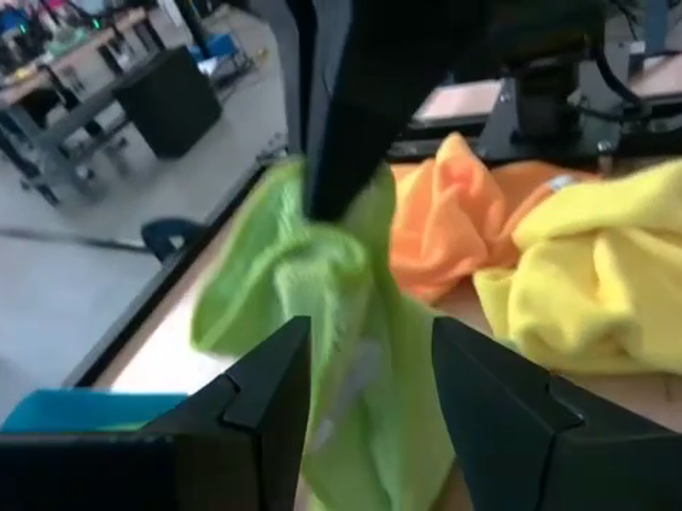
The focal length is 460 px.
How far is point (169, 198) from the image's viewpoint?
272.9cm

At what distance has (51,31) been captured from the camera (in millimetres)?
3027

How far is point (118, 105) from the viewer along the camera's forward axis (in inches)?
128.00

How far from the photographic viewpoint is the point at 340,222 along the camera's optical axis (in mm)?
125

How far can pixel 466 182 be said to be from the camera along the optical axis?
1.343 ft

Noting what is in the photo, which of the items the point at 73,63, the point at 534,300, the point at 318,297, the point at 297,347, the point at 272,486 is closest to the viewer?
the point at 272,486

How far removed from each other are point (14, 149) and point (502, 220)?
3.624 m

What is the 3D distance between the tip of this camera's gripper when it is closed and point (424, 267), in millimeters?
268

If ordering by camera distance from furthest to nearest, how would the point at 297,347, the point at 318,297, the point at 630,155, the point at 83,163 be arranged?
the point at 83,163
the point at 630,155
the point at 318,297
the point at 297,347

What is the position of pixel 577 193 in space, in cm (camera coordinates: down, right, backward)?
(-4.5, 17.2, -33.5)

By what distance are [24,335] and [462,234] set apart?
100.54 inches

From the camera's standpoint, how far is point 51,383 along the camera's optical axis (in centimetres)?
190.3

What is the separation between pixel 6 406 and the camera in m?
1.901

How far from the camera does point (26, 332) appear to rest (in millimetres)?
2271

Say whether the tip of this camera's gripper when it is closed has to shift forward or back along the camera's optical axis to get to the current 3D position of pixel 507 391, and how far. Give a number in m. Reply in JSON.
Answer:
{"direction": "back", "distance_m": 0.039}

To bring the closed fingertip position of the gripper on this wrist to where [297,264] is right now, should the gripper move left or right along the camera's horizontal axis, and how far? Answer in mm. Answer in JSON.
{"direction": "left", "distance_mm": 21}

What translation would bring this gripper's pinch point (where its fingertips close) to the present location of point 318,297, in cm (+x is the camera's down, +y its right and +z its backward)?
(-0.9, -1.5, -1.7)

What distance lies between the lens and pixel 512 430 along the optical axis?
0.069 m

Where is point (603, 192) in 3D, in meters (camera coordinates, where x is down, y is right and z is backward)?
(-0.044, 0.183, -0.321)

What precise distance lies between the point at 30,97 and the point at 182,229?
3.044m

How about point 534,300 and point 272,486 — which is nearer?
point 272,486

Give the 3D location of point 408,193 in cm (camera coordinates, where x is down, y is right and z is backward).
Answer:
(-6.0, 6.5, -45.0)

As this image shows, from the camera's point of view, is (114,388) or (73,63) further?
(73,63)

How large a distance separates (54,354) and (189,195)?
1086 mm

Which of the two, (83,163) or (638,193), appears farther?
(83,163)

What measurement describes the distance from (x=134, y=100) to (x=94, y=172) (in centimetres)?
90.8

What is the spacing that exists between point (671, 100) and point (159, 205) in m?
2.687
